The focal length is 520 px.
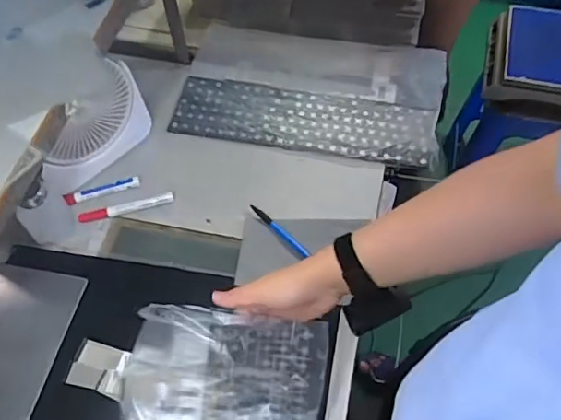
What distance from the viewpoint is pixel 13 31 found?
0.632 m

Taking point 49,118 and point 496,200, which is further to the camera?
point 49,118

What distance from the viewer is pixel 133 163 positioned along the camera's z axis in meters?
0.837

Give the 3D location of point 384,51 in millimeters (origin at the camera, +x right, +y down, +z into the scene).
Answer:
(192, -295, 967)

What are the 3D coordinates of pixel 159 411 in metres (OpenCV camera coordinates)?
(-0.144, 0.238, 0.618)

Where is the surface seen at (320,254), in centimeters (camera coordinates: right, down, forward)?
(4.2, 4.7, 55.1)

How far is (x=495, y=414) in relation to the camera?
1.043 ft

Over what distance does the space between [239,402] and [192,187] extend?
346 millimetres

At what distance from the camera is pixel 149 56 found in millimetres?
988

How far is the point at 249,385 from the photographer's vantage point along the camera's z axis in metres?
0.618

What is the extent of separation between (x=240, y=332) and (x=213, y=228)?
9.13 inches

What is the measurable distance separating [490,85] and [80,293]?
3.817 ft

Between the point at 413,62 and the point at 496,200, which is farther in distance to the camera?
the point at 413,62

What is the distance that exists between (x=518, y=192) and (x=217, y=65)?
0.661 meters

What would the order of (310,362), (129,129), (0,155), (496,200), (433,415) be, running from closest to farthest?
(433,415) → (496,200) → (0,155) → (310,362) → (129,129)

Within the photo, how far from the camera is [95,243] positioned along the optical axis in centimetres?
77.5

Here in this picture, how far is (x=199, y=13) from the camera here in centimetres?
107.9

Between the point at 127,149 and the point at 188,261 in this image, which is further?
the point at 127,149

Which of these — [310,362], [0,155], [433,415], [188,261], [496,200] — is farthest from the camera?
[188,261]

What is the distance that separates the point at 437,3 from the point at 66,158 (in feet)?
3.621

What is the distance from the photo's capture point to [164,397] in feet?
2.012

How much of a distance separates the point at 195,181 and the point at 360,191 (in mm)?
262

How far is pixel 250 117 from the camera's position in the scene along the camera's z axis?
0.902 m
